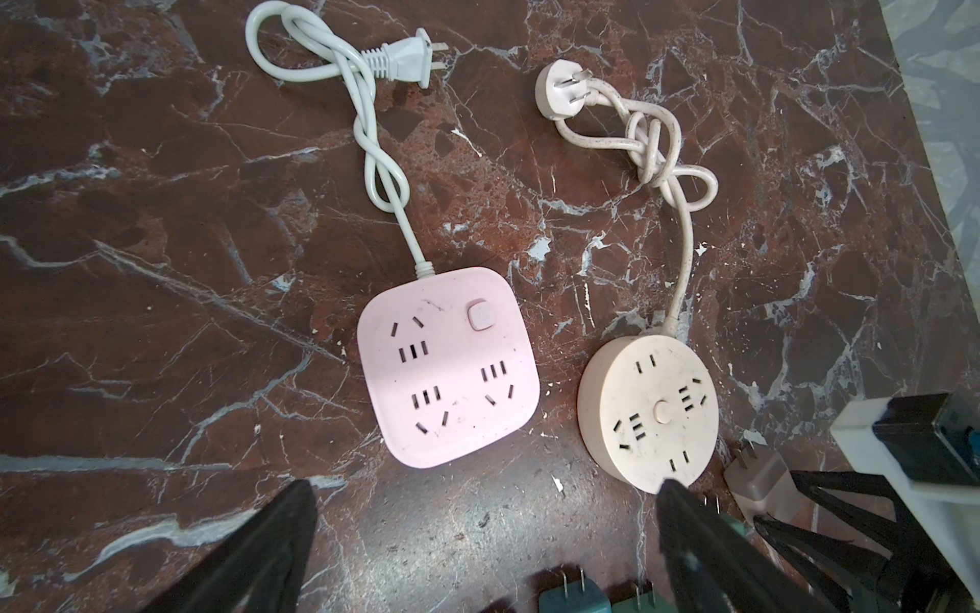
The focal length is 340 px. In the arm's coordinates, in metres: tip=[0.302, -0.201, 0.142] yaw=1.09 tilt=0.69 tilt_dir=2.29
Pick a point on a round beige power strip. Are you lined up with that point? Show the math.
Round beige power strip: pixel (648, 401)
Where the gripper would land, going straight down: (430, 436)
Error right in the picture ≈ 0.150 m
Error up in the picture ≈ 0.013 m
Picture right, in the arm's axes = (cos(yaw), sin(yaw)) = (cos(1.09), sin(1.09)) = (0.462, 0.887)
Picture up, in the arm's axes = (-sin(yaw), cos(yaw)) = (-0.887, 0.462)
Move = error right * picture right + error up * picture up = 0.150 * (0.462, 0.887) + 0.013 * (-0.887, 0.462) = (0.058, 0.139) m
Goal = tip + move = (0.302, -0.201) + (0.058, 0.139) = (0.360, -0.062) m
Length of the move = sqrt(0.058^2 + 0.139^2) = 0.151 m
Lined up (within 0.02 m)? 0.151 >= 0.02, so no
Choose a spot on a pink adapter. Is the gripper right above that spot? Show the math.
Pink adapter: pixel (447, 358)
Where the gripper would land, going straight down: (430, 436)
Error right in the picture ≈ 0.010 m
Error up in the picture ≈ 0.040 m
Picture right, in the arm's axes = (cos(yaw), sin(yaw)) = (cos(1.09), sin(1.09)) = (0.462, 0.887)
Picture up, in the arm's axes = (-sin(yaw), cos(yaw)) = (-0.887, 0.462)
Move = error right * picture right + error up * picture up = 0.010 * (0.462, 0.887) + 0.040 * (-0.887, 0.462) = (-0.031, 0.027) m
Goal = tip + move = (0.302, -0.201) + (-0.031, 0.027) = (0.271, -0.174) m
Length of the move = sqrt((-0.031)^2 + 0.027^2) = 0.041 m
Lined up (within 0.02 m)? 0.041 >= 0.02, so no
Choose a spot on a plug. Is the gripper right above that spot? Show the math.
Plug: pixel (403, 60)
Where the gripper would land, going straight down: (430, 436)
Error right in the picture ≈ -0.023 m
Error up in the picture ≈ 0.218 m
Picture right, in the arm's axes = (cos(yaw), sin(yaw)) = (cos(1.09), sin(1.09)) = (0.462, 0.887)
Picture up, in the arm's axes = (-sin(yaw), cos(yaw)) = (-0.887, 0.462)
Move = error right * picture right + error up * picture up = -0.023 * (0.462, 0.887) + 0.218 * (-0.887, 0.462) = (-0.204, 0.080) m
Goal = tip + move = (0.302, -0.201) + (-0.204, 0.080) = (0.098, -0.121) m
Length of the move = sqrt((-0.204)^2 + 0.080^2) = 0.219 m
Lined up (within 0.02 m)? 0.219 >= 0.02, so no
